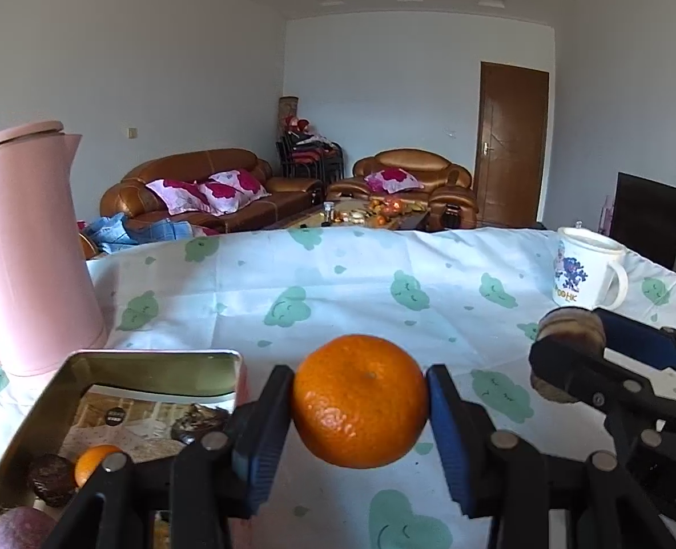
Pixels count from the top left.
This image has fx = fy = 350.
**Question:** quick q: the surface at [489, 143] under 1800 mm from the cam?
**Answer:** no

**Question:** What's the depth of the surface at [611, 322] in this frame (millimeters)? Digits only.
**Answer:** 134

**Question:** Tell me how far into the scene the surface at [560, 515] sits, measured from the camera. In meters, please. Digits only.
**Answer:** 0.134

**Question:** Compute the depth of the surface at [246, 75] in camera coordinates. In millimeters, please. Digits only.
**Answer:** 3565

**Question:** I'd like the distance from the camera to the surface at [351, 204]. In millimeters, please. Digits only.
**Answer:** 2449

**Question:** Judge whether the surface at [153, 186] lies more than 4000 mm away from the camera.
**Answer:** no

